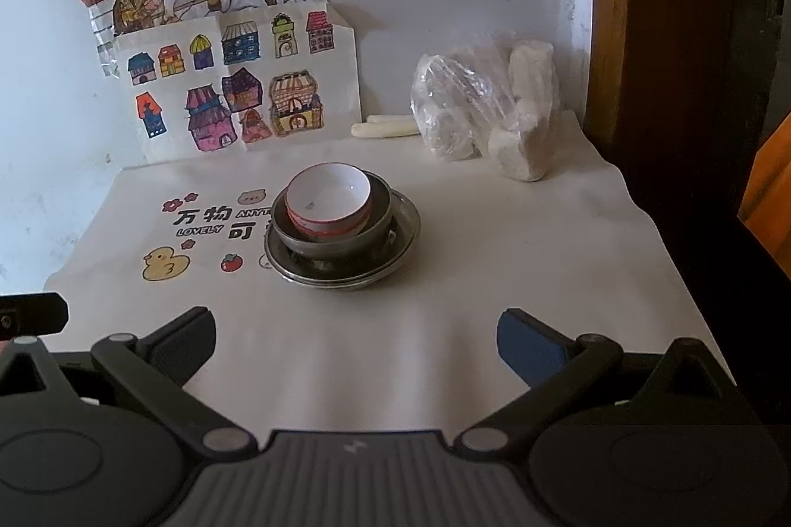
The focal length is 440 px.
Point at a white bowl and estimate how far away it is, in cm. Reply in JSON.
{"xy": [329, 196], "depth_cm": 46.0}
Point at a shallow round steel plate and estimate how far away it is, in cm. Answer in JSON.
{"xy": [349, 274], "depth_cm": 42.0}
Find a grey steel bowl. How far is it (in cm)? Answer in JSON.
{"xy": [382, 209], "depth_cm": 44.3}
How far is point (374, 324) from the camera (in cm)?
40.3
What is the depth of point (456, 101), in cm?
56.8
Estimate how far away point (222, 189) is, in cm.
64.2
